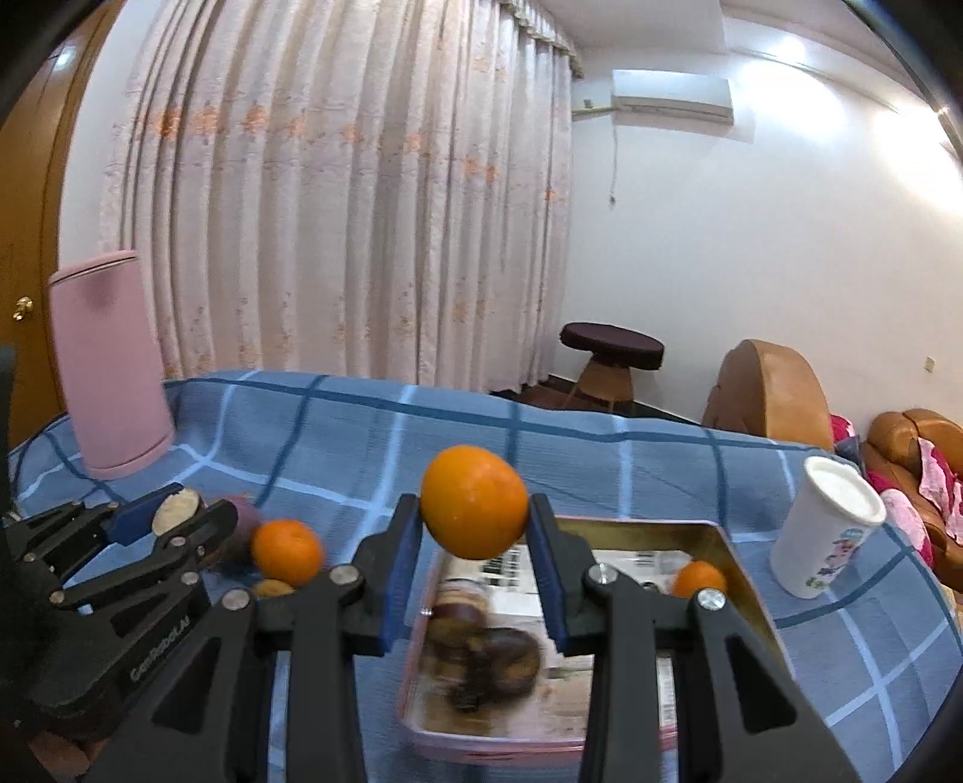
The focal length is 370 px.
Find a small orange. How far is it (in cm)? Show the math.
Position in the image: (473, 496)
Edge pixels: (431, 461), (513, 543)
Span in the image = sqrt((513 - 431)**2 + (543 - 461)**2) = 116 px
Real span ~ 3.7 cm
Depth = focal length * real span / span in the image = 370 * 3.7 / 116 = 11.8 cm
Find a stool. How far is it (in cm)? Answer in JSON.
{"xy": [617, 349], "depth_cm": 183.2}
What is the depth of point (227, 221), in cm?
76.1
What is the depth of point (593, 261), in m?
2.290
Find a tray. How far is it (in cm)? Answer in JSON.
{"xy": [557, 713], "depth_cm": 14.1}
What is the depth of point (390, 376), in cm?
146.5
